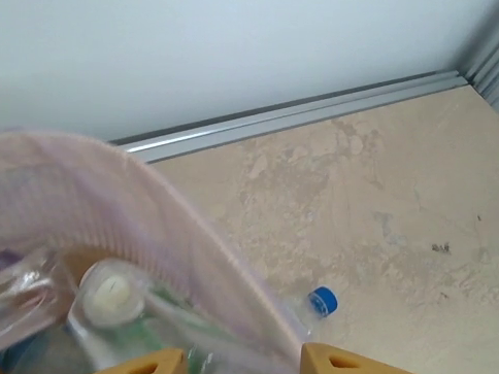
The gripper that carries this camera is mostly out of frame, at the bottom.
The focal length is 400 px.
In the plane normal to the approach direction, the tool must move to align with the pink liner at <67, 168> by 0.093 m to the left and 0.000 m up.
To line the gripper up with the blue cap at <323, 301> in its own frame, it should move 0.096 m to the right and 0.219 m down.
